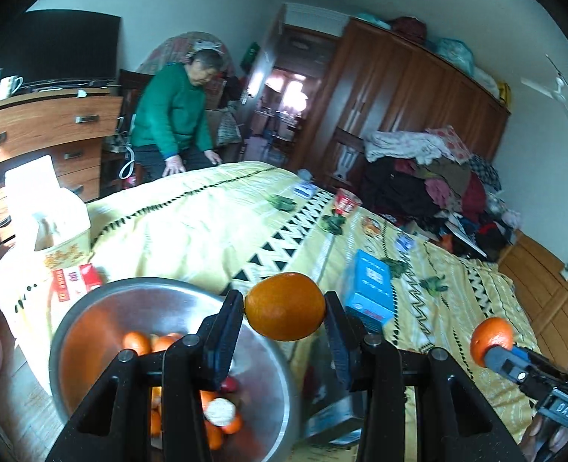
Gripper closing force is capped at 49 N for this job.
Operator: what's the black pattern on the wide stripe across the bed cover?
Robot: rows of black triangles
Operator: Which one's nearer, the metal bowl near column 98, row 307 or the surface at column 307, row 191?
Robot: The metal bowl near column 98, row 307, I think.
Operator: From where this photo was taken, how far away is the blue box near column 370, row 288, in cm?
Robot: Looks like 35.8 centimeters.
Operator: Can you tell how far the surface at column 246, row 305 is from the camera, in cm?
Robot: That's 10.5 centimeters.
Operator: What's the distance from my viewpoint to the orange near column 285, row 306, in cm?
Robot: About 9.5 centimeters.
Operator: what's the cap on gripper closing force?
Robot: The closing force is capped at 49 N.
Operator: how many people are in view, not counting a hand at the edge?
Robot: One person is in view.
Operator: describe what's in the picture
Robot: A black gripper holds an orange fruit over a metal bowl on a bed with a pale patterned cover, while a person in a green top leans on the far side and clothes are piled near a wooden wardrobe.
